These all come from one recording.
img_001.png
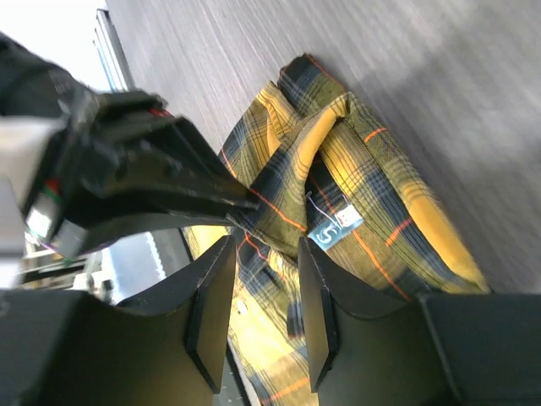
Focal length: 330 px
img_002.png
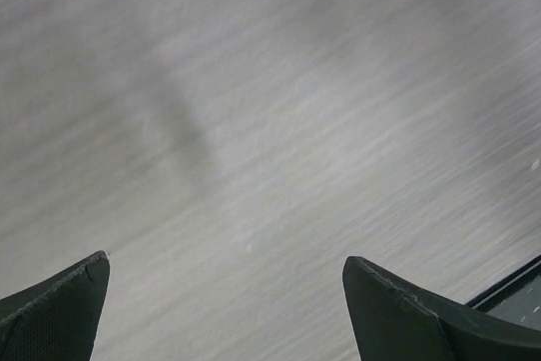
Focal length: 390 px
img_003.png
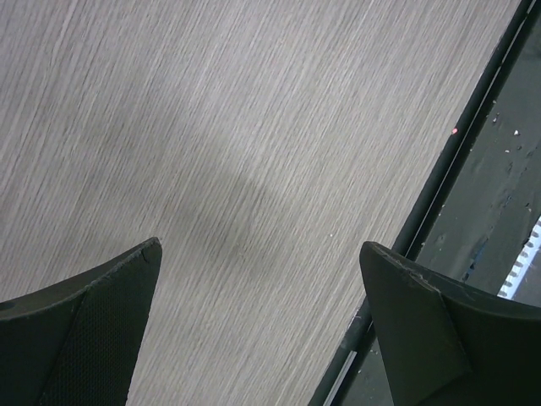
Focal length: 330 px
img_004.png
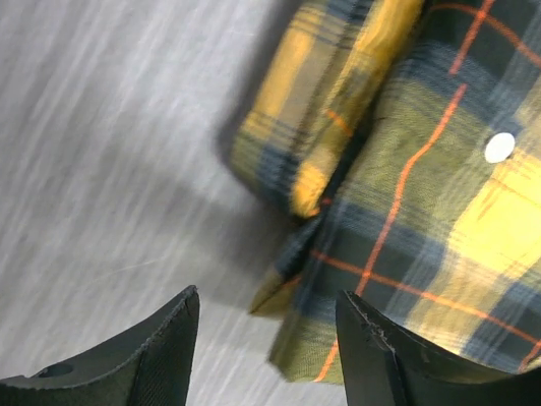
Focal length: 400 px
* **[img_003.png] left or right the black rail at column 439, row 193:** Right
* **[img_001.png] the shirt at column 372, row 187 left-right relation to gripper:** Right
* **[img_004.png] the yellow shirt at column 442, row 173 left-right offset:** Right by 0.07 m
